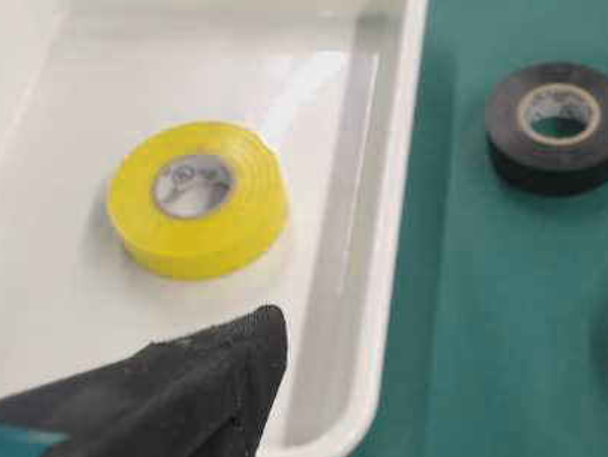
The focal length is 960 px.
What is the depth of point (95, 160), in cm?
45.4
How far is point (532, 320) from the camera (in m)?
0.40
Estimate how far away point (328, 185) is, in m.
0.44
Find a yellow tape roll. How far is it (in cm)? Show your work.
Pixel: (195, 197)
Endpoints: (116, 228), (280, 173)
Apparent size = sqrt((280 - 116)^2 + (228 - 173)^2) = 173 px
Physical size: about 7.3 cm
Distance from the camera = focal length * physical size / apparent size = 960 * 7.3 / 173 = 40.5 cm
